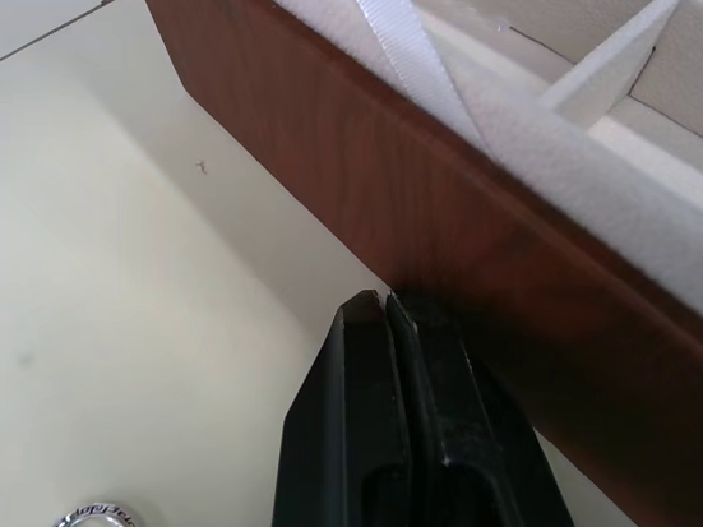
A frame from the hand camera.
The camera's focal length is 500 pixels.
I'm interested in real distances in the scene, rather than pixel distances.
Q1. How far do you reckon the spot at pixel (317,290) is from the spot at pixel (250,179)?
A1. Roughly 3.4 centimeters

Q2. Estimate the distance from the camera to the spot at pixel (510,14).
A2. Roughly 12.8 centimeters

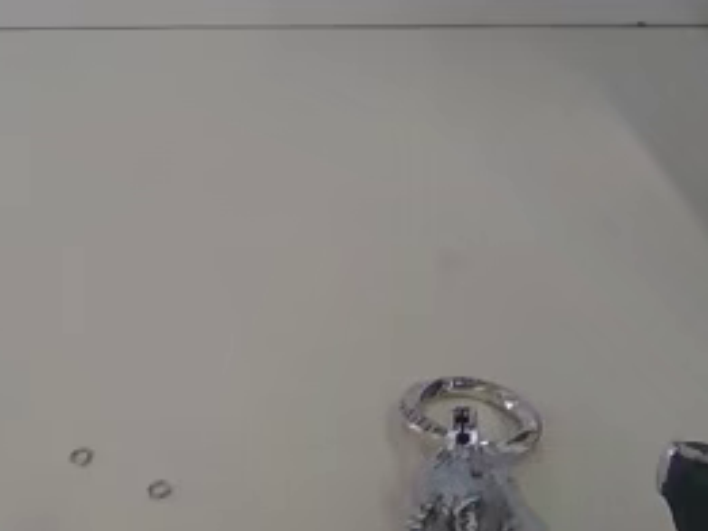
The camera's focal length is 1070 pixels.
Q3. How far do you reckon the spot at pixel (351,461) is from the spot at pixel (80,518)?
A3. Roughly 4.0 centimeters

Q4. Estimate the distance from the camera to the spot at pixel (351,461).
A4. Roughly 15.5 centimeters

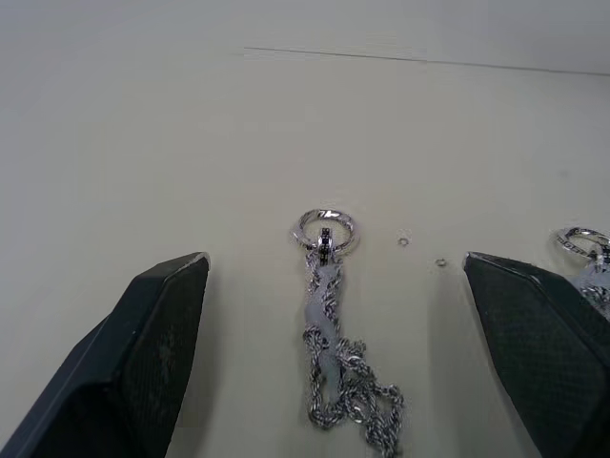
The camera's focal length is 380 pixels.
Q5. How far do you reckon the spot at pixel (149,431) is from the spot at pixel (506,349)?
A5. Roughly 7.1 centimeters

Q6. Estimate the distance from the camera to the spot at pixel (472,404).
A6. Roughly 8.6 centimeters

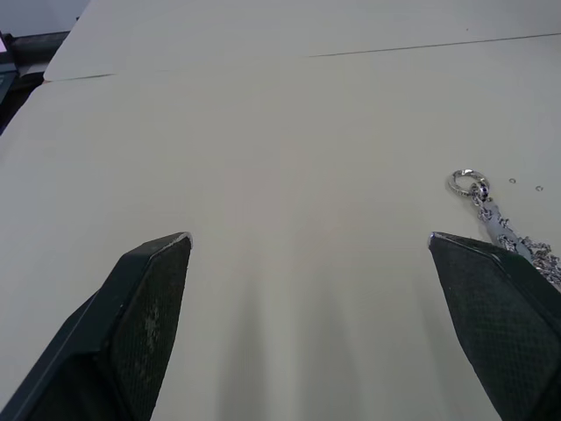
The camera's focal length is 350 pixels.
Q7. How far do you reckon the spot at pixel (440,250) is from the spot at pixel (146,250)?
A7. Roughly 7.6 centimeters

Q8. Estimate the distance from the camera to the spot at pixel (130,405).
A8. Roughly 6.1 centimeters

